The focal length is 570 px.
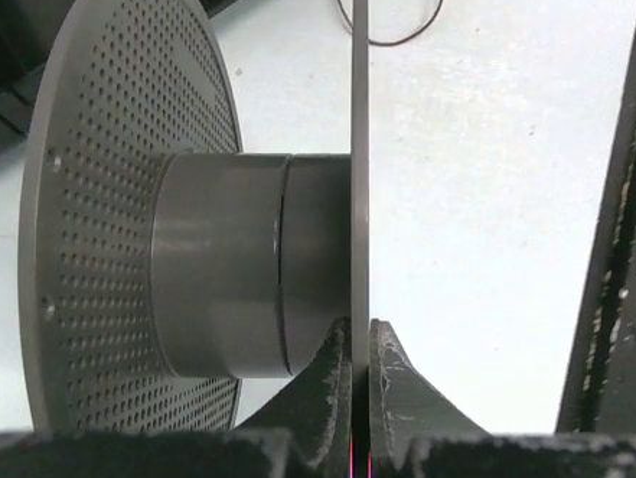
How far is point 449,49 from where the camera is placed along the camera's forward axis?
36.5 centimetres

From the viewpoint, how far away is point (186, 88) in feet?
0.65

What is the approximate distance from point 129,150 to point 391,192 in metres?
0.23

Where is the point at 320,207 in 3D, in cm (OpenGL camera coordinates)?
(0.1, 1.0, -17.5)

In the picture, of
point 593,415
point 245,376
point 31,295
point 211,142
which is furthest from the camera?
point 593,415

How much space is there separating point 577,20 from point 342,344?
331 millimetres

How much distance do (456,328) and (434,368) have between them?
30 millimetres

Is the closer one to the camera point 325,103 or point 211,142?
point 211,142

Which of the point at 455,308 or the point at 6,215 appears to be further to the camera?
the point at 6,215

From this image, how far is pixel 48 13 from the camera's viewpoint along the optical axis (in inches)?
15.39

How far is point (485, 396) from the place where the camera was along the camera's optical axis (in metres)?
0.35

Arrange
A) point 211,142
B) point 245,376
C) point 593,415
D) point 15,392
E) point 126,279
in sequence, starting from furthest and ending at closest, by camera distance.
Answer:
point 15,392 → point 593,415 → point 211,142 → point 245,376 → point 126,279

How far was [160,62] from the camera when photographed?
179 millimetres

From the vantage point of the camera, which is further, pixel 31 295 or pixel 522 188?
pixel 522 188

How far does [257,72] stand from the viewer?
37.8 centimetres

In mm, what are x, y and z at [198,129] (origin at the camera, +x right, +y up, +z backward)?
(-43, 40, -211)

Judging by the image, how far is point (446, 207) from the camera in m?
0.36

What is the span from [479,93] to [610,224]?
0.12 metres

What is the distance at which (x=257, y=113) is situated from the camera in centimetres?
37.7

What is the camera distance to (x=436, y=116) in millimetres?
365

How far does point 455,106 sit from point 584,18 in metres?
0.10

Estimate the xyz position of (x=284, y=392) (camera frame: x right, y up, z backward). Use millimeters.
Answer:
(-6, -26, -96)

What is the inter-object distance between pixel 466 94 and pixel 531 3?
7.3cm
